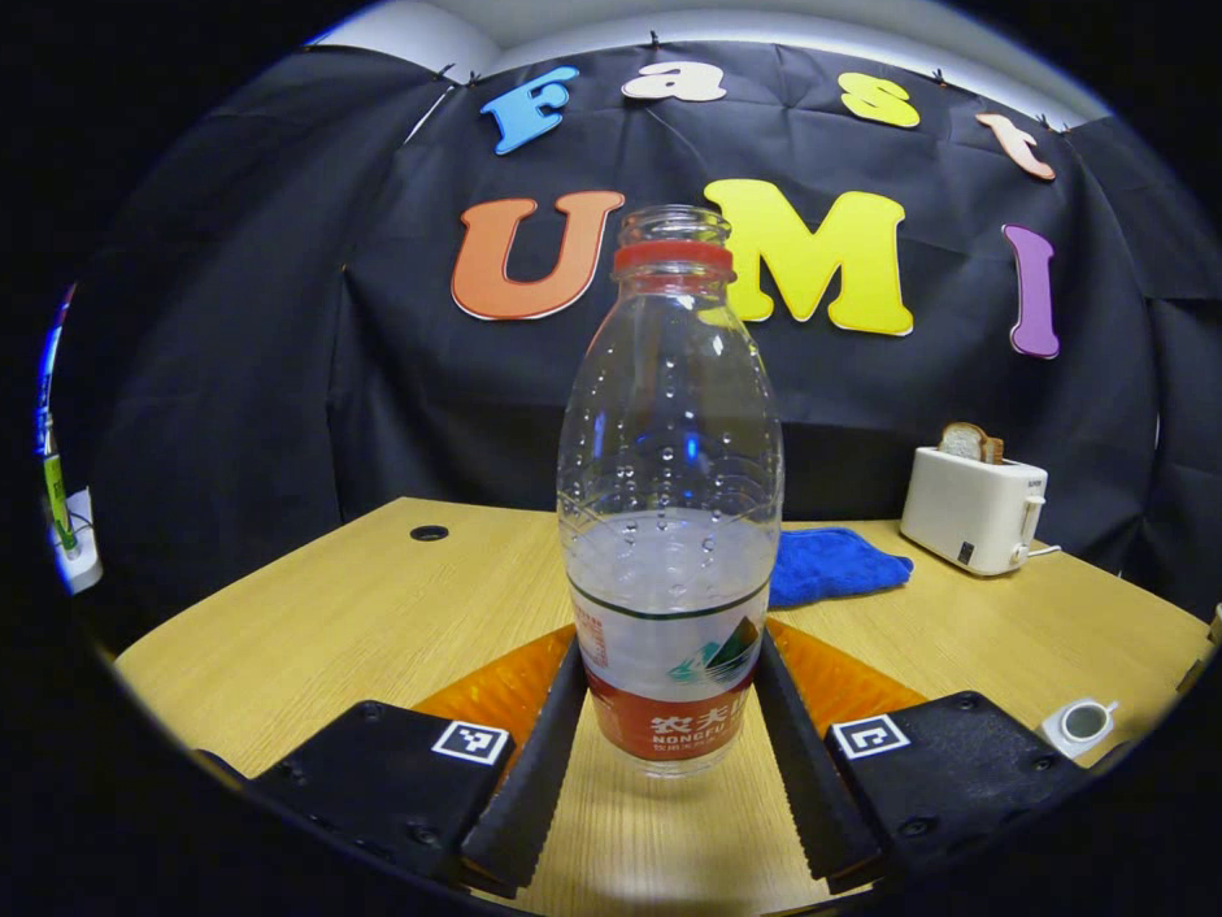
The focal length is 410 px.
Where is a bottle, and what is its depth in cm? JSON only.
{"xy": [668, 470], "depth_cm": 8.7}
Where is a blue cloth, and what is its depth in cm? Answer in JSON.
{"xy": [829, 564], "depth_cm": 39.4}
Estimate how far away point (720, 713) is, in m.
0.11
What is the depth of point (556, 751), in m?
0.08
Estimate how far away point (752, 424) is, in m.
0.09
